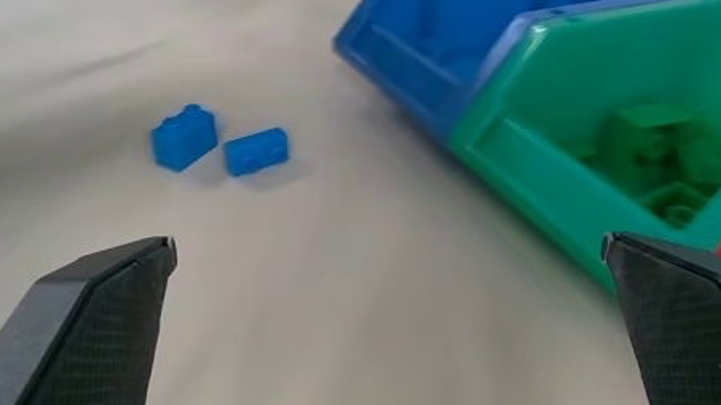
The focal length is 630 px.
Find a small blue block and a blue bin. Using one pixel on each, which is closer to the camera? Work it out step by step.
Small blue block: pixel (260, 150), depth ≈ 30.1 cm
Blue bin: pixel (444, 15), depth ≈ 37.5 cm
Comparison: 30.1 < 37.5
Closer to the camera: small blue block
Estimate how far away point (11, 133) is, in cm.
32.3
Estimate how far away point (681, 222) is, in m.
0.253
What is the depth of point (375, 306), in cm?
23.4
